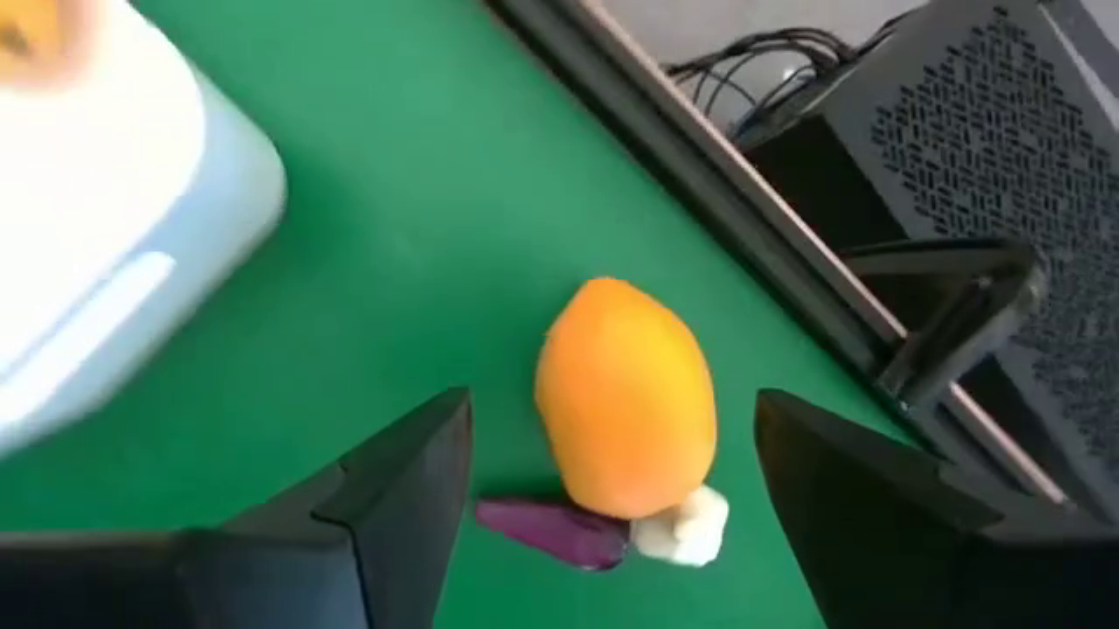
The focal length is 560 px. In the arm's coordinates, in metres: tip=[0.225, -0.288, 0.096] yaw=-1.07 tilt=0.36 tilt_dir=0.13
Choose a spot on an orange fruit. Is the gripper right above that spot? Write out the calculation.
Orange fruit: at (625, 416)
Where the gripper would land: (575, 378)
Offset right in the picture: about 0.013 m
Offset up in the picture: about -0.011 m
Picture right, in the arm's axes = (cos(yaw), sin(yaw)) = (cos(-1.07), sin(-1.07)) = (0.480, -0.877)
Picture up, in the arm's axes = (-sin(yaw), cos(yaw)) = (0.877, 0.480)
Move = offset right * picture right + offset up * picture up = 0.013 * (0.480, -0.877) + (-0.011) * (0.877, 0.480) = (-0.003, -0.017) m
Target = tip + move = (0.225, -0.288) + (-0.003, -0.017) = (0.222, -0.305) m
Distance to move = sqrt((-0.003)^2 + (-0.017)^2) = 0.017 m
Lined up (within 0.02 m)? 0.017 < 0.02, so yes
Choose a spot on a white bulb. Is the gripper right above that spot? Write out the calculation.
White bulb: at (681, 528)
Where the gripper would land: (575, 378)
Offset right in the picture: about 0.036 m
Offset up in the picture: about -0.051 m
Picture right, in the arm's axes = (cos(yaw), sin(yaw)) = (cos(-1.07), sin(-1.07)) = (0.480, -0.877)
Picture up, in the arm's axes = (-sin(yaw), cos(yaw)) = (0.877, 0.480)
Move = offset right * picture right + offset up * picture up = 0.036 * (0.480, -0.877) + (-0.051) * (0.877, 0.480) = (-0.027, -0.056) m
Target = tip + move = (0.225, -0.288) + (-0.027, -0.056) = (0.198, -0.344) m
Distance to move = sqrt((-0.027)^2 + (-0.056)^2) = 0.062 m
Lined up (within 0.02 m)? 0.062 >= 0.02, so no
